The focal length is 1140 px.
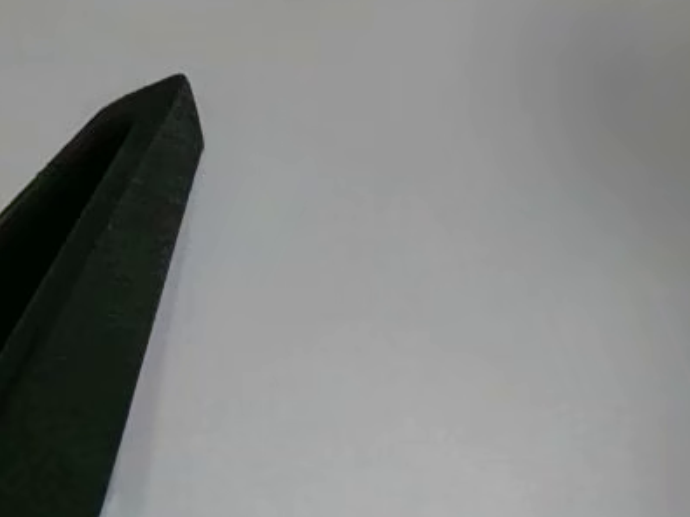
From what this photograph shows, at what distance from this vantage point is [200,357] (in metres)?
0.340

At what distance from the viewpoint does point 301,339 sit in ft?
1.093

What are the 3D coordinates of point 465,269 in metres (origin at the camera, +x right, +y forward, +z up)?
(0.035, 0.322, -0.003)

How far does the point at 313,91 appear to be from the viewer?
1.093 ft

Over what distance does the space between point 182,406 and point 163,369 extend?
0.012m

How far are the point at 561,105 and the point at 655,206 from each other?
39 millimetres

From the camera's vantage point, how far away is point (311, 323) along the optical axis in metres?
0.332

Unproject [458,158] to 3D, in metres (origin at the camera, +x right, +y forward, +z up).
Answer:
(0.033, 0.323, 0.029)

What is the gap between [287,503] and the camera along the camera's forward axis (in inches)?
13.12

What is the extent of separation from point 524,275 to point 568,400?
0.037 metres

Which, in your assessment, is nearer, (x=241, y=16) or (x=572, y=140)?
(x=572, y=140)

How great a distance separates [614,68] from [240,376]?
0.450ft

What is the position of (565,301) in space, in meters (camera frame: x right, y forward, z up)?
(0.062, 0.315, -0.012)

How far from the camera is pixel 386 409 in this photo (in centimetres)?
32.7

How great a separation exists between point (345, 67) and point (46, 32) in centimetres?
9.1

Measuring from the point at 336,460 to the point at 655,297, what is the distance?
0.328ft

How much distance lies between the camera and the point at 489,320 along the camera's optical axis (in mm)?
320

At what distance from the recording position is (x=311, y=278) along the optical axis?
33.3 cm

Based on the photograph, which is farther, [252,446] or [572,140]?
[252,446]

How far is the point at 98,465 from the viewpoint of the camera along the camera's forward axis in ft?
0.388
